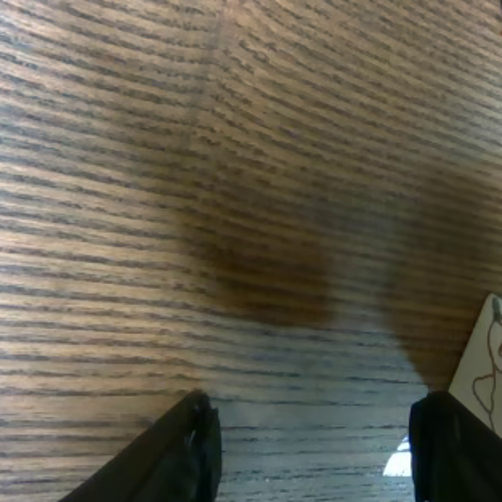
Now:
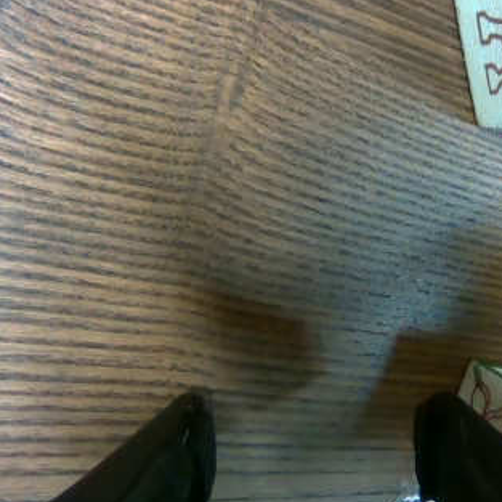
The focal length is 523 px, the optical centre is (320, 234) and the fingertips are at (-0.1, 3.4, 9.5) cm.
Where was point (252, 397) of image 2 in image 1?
[261, 322]
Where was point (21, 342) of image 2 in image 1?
[15, 252]
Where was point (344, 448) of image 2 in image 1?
[355, 379]
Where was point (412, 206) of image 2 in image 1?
[436, 123]
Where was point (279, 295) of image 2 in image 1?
[291, 214]
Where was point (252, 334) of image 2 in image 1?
[261, 255]
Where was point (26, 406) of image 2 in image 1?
[22, 322]
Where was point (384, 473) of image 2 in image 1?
[395, 407]
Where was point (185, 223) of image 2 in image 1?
[190, 129]
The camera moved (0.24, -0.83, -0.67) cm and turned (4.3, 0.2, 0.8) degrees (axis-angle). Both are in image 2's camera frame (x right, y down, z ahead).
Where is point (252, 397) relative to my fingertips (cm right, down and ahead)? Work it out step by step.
In image 1: (261, 322)
Lens distortion: small
With the camera's turn undone = (261, 322) rotated by (-4.3, -0.2, -0.8) degrees = (260, 364)
Disparity in y = 364 − 397 = -33 px
Pixels from centre = 364 − 234 = 130 px
Depth = (focal length × move down − pixels from centre × move ahead) ÷ disparity = (523 × (-0.83) − 130 × (-0.67)) ÷ (-33) = (-434.09 − (-87.1)) ÷ (-33) = -346.99 ÷ (-33) = 10.5 cm
Right of the camera = (x − centre x) × depth ÷ focal length = (252 − 320) × 10.5 ÷ 523 = -1.4 cm
Down from the camera = (y − centre y) × depth ÷ focal length = (397 − 234) × 10.5 ÷ 523 = 3.3 cm
From the fingertips = (right, down, depth) − fingertips = (-1.4, 3.3, 10.5) − (-0.1, 3.4, 9.5) = (-1.3, -0.1, 1.0) cm
Would the fingertips close on that exact spot? maybe
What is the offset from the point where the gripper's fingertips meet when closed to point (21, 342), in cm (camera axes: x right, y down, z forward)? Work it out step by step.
In image 1: (15, 252)
Lens distortion: small
With the camera's turn undone = (15, 252) rotated by (-4.3, -0.2, -0.8) degrees = (11, 296)
Disparity in y = 296 − 342 = -46 px
Pixels from centre = 296 − 234 = 62 px
Depth = (focal length × move down − pixels from centre × move ahead) ÷ disparity = (523 × (-0.83) − 62 × (-0.67)) ÷ (-46) = (-434.09 − (-41.54)) ÷ (-46) = -392.55 ÷ (-46) = 8.5 cm
Right of the camera = (x − centre x) × depth ÷ focal length = (21 − 320) × 8.5 ÷ 523 = -4.9 cm
Down from the camera = (y − centre y) × depth ÷ focal length = (342 − 234) × 8.5 ÷ 523 = 1.8 cm
From the fingertips = (right, down, depth) − fingertips = (-4.9, 1.8, 8.5) − (-0.1, 3.4, 9.5) = (-4.8, -1.6, -1.0) cm
Would the fingertips close on that exact spot? no
